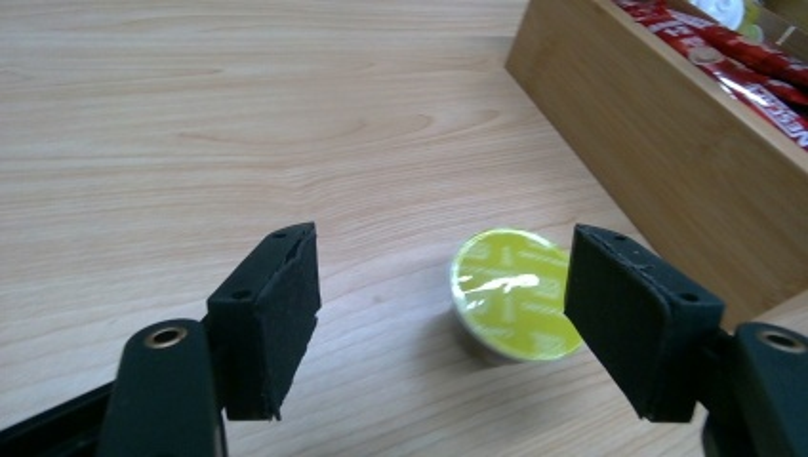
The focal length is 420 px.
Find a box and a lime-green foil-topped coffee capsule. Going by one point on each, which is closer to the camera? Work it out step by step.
Box: at (700, 168), depth ≈ 19.1 cm
Lime-green foil-topped coffee capsule: at (509, 265), depth ≈ 15.1 cm
Compare the depths: 15.1 < 19.1
Closer to the camera: lime-green foil-topped coffee capsule
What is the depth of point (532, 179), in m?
0.240
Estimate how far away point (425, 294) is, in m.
0.181
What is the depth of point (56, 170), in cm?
18.5
